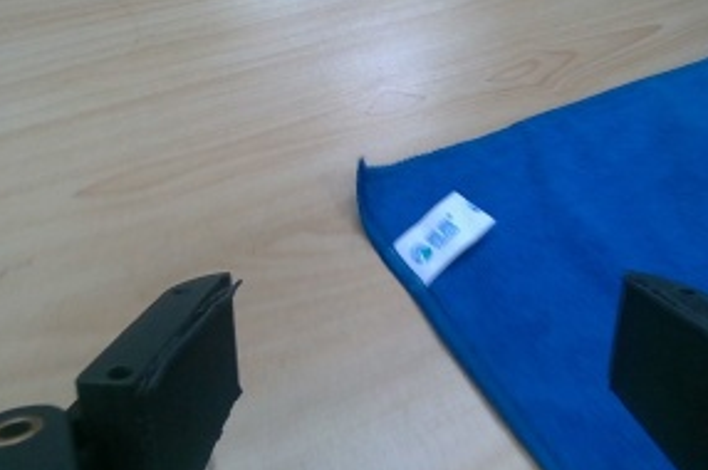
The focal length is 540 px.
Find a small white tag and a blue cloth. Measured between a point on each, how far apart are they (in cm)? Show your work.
Small white tag: at (456, 223), depth ~ 20.2 cm
Blue cloth: at (704, 179), depth ~ 23.7 cm
Gap across the image ~ 11.8 cm
Depth gap = 23.7 - 20.2 = 3.5 cm
Total distance = sqrt(gap across the image**2 + depth gap**2) = sqrt(11.8**2 + 3.5**2) = 12.3 cm
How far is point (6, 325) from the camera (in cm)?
16.9
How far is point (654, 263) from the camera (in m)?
0.206
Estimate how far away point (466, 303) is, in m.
0.188
